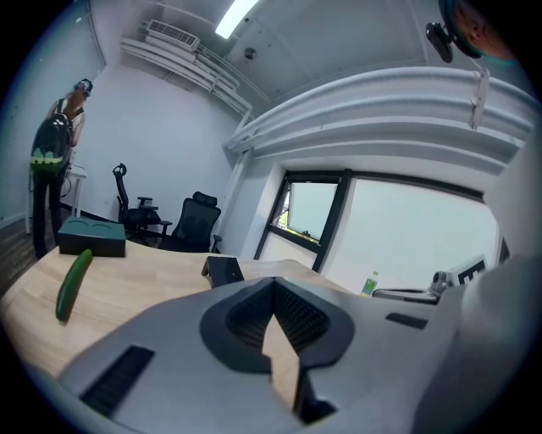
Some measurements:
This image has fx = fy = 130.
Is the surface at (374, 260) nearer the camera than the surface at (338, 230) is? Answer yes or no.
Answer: Yes.
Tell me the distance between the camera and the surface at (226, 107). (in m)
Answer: Depth: 1.95 metres.
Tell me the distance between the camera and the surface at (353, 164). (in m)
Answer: That's 1.05 metres.
